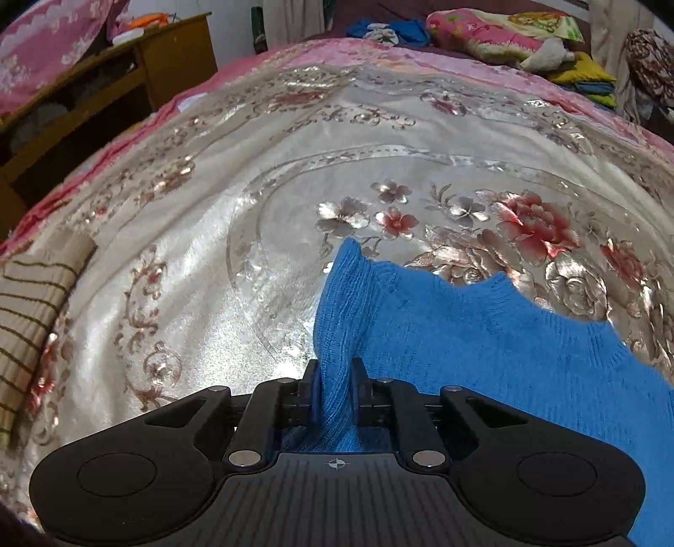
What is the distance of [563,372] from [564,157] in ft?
1.220

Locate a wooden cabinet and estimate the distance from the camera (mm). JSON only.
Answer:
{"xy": [139, 71], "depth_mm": 746}

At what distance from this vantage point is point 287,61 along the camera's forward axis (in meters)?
0.731

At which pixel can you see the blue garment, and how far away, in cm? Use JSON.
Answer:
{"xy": [484, 336], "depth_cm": 20.1}

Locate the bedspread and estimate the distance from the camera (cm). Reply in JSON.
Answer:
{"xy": [210, 274], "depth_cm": 25.5}

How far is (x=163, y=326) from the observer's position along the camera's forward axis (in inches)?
8.95

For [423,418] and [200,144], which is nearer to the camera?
[423,418]

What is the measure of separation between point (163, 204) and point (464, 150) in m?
0.398

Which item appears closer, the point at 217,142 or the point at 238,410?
the point at 238,410

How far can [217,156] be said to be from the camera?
392 mm

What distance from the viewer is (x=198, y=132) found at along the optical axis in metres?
0.456

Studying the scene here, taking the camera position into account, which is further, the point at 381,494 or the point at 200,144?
the point at 200,144

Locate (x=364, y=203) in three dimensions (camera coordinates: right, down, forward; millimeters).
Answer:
(26, -87, 302)

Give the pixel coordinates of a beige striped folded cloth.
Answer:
(30,303)

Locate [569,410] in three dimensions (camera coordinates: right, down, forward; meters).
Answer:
(0.149, 0.077, 0.150)

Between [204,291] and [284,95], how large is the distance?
47.9cm

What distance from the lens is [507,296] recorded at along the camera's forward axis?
22.0 cm

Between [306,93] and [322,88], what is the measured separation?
40mm

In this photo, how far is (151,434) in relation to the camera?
0.195ft

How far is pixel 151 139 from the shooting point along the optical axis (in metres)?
0.478

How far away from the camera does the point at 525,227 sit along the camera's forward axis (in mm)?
282
